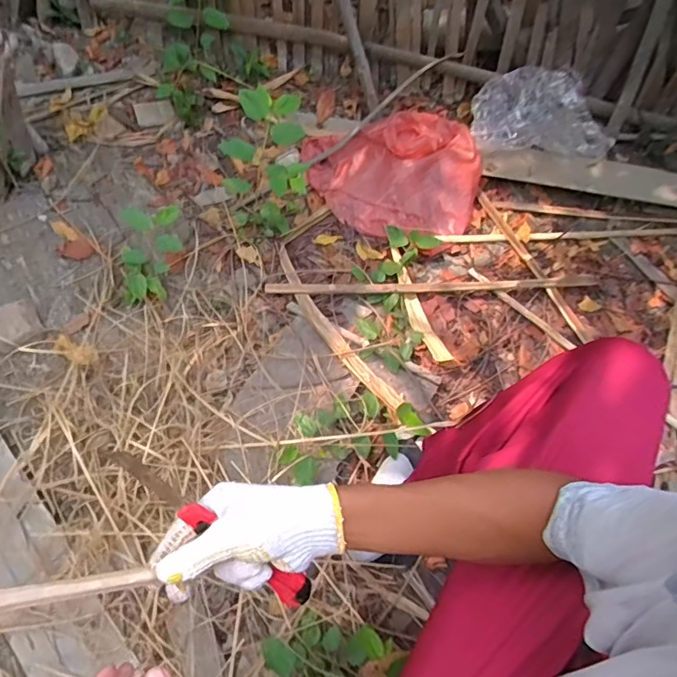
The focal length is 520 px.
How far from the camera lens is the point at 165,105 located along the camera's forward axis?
1229mm

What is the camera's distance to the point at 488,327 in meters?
1.048

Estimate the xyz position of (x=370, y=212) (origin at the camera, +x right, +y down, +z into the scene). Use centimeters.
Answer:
(6.9, -27.4, 112.7)

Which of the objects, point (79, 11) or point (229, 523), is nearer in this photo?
point (229, 523)

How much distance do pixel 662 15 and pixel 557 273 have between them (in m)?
0.557

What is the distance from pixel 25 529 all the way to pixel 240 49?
3.765 ft

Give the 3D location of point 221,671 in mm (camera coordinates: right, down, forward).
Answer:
(-153, 433, 677)

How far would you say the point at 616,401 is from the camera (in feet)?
1.805

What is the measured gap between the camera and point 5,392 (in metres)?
0.819

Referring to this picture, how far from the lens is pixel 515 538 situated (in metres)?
0.437

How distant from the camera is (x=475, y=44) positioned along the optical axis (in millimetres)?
1244

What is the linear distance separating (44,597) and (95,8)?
4.615 feet

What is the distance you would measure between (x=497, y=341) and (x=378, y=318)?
0.791ft

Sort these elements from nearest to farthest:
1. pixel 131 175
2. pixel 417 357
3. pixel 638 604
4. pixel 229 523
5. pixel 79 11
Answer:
1. pixel 638 604
2. pixel 229 523
3. pixel 417 357
4. pixel 131 175
5. pixel 79 11

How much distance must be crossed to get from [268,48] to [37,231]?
72.6 centimetres

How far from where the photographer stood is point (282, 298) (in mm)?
1001

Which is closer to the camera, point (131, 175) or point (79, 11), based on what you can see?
point (131, 175)

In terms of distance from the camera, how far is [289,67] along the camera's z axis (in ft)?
4.364

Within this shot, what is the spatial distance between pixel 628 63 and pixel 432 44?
44.2cm

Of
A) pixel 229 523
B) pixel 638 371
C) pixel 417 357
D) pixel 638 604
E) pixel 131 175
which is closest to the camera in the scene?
pixel 638 604

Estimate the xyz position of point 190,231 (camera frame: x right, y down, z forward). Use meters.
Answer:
(-0.301, -0.219, 1.061)

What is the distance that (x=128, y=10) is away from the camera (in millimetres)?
1281

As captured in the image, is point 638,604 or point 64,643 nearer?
point 638,604
